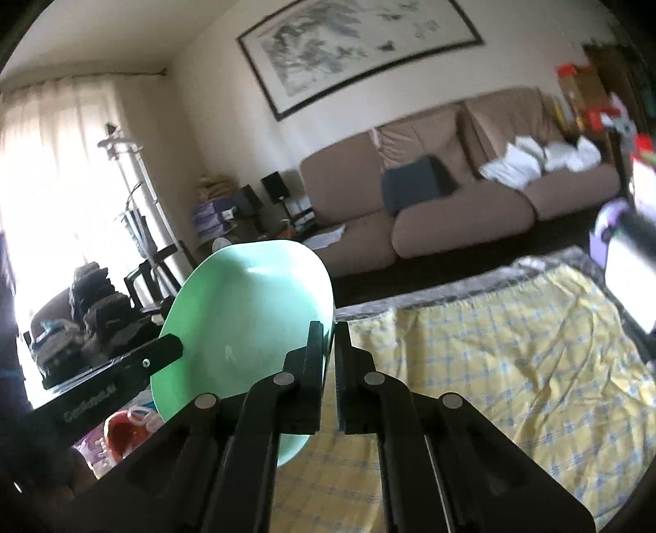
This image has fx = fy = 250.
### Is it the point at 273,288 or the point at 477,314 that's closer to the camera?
The point at 273,288

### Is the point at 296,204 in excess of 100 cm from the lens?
Yes

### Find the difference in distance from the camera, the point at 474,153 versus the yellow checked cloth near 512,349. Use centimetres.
90.1 cm

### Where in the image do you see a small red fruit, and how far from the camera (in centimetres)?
No small red fruit in this image

